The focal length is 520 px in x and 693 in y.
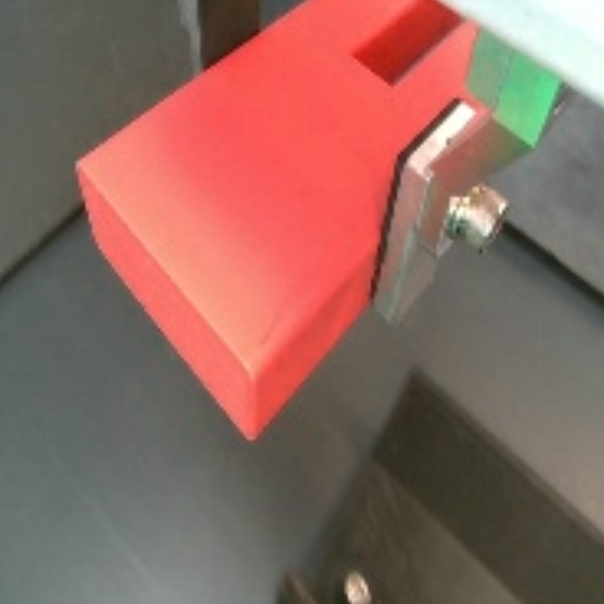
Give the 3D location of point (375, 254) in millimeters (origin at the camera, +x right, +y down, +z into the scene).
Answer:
(18, -9, 128)

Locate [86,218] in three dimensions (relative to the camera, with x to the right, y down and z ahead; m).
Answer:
(-0.135, -0.039, 0.314)

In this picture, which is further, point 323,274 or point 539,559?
point 539,559

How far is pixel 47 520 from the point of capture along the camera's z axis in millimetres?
239

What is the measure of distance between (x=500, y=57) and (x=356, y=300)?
0.05 m

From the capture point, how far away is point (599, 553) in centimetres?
22.0

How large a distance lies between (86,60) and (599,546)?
12.91 inches

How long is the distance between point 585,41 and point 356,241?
2.59 inches

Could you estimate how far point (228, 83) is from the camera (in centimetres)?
14.8

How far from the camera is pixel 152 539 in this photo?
240 millimetres

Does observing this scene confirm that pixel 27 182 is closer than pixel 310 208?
No

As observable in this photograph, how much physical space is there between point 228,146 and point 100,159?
0.110ft

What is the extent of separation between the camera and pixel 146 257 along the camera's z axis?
122mm

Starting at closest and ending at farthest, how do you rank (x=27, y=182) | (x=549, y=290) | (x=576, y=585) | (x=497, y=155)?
(x=497, y=155) < (x=576, y=585) < (x=27, y=182) < (x=549, y=290)

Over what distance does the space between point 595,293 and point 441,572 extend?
0.17 meters

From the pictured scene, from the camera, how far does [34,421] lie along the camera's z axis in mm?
258

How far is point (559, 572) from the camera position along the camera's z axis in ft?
0.74

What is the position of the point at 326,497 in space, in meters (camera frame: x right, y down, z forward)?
(0.012, 0.072, 0.255)

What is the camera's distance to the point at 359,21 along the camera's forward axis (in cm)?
16.9

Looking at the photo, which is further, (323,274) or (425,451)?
(425,451)

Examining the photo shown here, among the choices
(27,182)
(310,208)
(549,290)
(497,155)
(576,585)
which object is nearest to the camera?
(497,155)

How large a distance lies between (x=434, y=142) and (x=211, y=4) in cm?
7.5

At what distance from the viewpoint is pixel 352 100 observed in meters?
0.15
